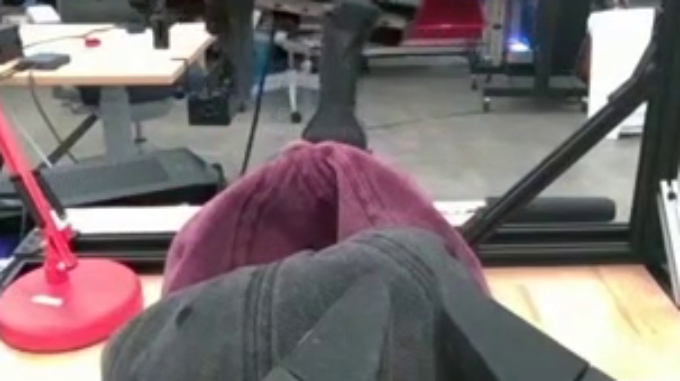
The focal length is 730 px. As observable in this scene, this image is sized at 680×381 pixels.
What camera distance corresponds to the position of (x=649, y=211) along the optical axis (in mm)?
824

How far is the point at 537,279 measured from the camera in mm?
828

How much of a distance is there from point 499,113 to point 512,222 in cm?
309.1

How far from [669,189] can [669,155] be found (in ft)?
0.132

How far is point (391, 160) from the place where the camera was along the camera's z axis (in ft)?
10.816

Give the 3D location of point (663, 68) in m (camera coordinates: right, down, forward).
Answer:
(0.337, -0.128, 0.751)

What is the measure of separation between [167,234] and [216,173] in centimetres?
68.9

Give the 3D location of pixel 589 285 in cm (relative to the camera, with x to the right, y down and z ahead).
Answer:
(28.0, 10.7, 81.2)

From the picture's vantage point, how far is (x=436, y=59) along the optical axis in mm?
4641

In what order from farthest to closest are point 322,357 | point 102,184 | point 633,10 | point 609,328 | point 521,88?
point 521,88 > point 633,10 > point 102,184 > point 609,328 > point 322,357

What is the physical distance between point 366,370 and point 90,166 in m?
1.646

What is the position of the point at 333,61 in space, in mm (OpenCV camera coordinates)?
(-5, -91, 516)

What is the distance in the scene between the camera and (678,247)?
78.6 centimetres

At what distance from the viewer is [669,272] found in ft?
2.589

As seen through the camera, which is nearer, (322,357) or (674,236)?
(322,357)

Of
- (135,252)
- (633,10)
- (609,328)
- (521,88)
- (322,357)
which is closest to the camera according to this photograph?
(322,357)

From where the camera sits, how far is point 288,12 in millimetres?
534

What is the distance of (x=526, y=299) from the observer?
2.583ft

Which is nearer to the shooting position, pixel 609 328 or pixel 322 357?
pixel 322 357

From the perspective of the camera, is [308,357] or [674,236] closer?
[308,357]

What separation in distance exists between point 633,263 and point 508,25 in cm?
337.4

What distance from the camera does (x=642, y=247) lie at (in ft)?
2.769

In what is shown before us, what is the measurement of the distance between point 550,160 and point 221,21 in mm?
444
